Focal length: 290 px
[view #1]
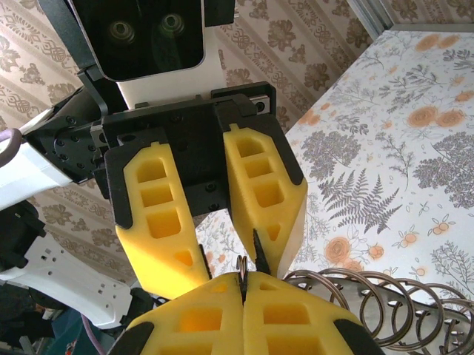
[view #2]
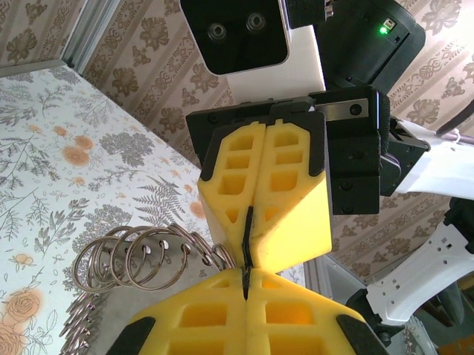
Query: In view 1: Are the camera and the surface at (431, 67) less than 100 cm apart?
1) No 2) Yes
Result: 2
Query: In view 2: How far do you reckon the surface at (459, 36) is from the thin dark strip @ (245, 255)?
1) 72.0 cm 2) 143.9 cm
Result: 1
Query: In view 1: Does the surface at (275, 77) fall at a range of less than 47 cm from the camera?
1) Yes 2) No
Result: 2
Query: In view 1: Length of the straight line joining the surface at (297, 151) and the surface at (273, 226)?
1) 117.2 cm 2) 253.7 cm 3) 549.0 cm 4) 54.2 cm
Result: 4
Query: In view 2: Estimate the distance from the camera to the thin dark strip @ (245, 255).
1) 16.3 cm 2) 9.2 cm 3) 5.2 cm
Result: 2
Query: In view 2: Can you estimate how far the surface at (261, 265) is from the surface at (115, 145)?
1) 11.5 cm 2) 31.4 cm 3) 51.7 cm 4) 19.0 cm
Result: 3
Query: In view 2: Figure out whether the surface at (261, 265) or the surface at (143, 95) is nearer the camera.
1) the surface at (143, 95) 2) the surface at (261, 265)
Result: 2
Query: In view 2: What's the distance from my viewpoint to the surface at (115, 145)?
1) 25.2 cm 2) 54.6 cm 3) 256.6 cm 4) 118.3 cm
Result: 2
